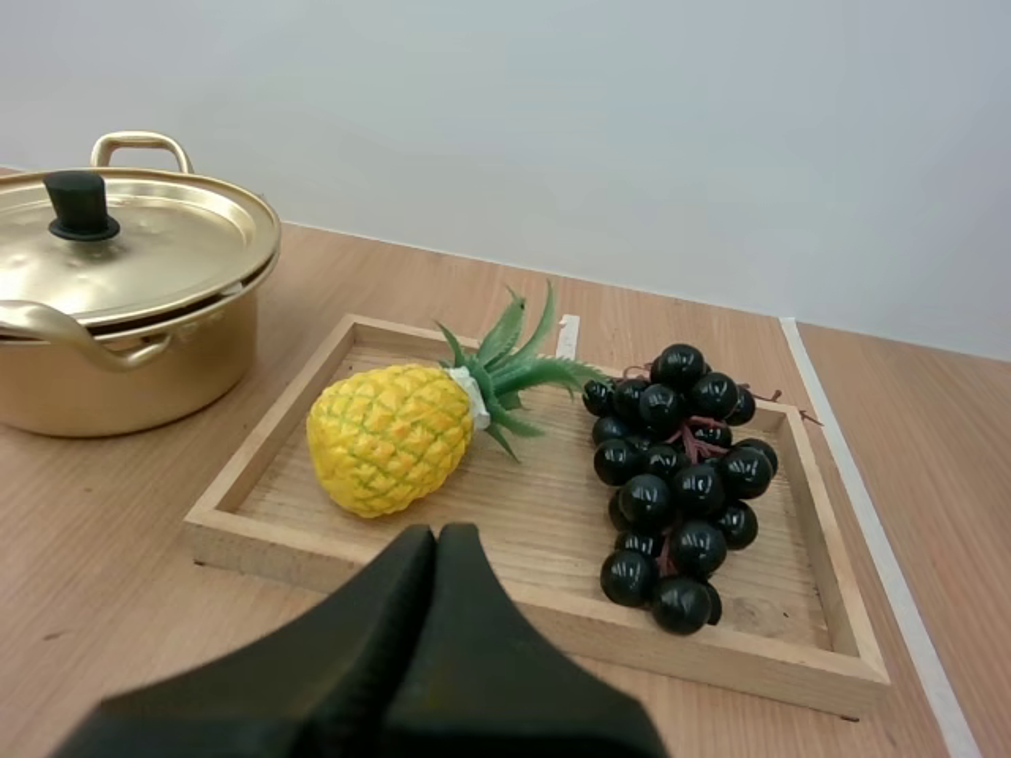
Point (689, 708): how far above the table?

Approx. 0 mm.

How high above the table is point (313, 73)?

Approx. 117 mm.

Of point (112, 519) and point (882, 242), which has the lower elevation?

Point (112, 519).

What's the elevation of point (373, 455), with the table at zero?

Approx. 54 mm.

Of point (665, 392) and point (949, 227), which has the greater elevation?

Point (949, 227).

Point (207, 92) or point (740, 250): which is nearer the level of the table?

Point (740, 250).

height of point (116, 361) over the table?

Approx. 58 mm.

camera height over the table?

Approx. 217 mm.

